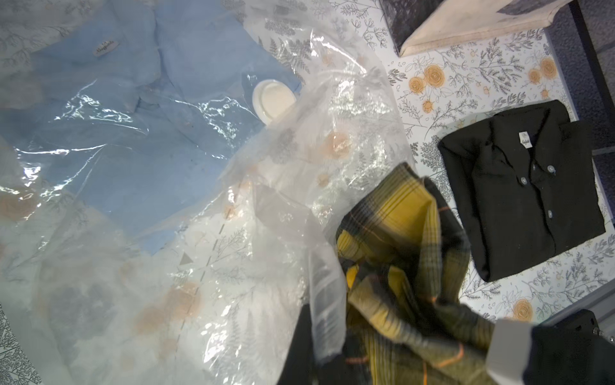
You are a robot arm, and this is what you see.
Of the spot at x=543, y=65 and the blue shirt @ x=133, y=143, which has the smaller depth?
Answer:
The blue shirt @ x=133, y=143, I think.
